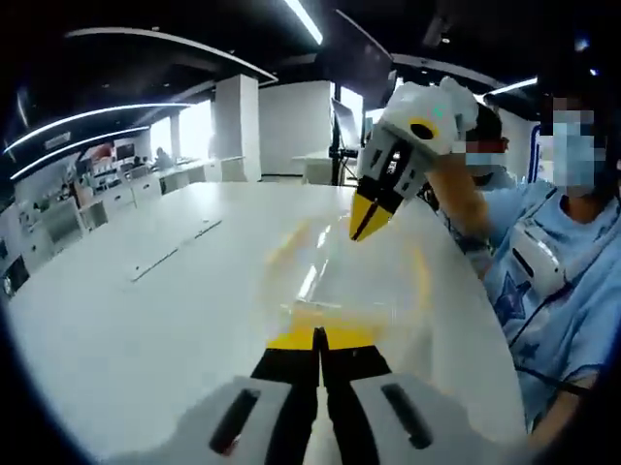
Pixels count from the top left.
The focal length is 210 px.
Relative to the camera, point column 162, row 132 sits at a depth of 452 centimetres.
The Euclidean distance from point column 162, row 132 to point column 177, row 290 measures 705 centimetres.
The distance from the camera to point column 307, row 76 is 385 centimetres.
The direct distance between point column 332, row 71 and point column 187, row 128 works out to 571 centimetres.
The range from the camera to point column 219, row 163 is 291 centimetres.
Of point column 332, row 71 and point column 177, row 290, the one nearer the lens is point column 177, row 290.
